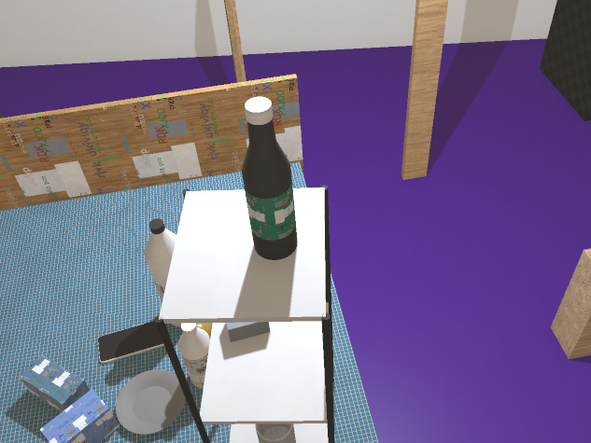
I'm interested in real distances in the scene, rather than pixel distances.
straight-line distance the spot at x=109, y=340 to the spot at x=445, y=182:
1.87m
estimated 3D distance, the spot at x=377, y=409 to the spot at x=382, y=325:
0.34m
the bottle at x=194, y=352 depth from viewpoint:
1.23m
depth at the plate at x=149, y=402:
1.31m
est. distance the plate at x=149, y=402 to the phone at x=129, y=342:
0.17m
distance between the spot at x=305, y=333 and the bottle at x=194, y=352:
0.28m
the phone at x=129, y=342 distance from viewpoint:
1.41m
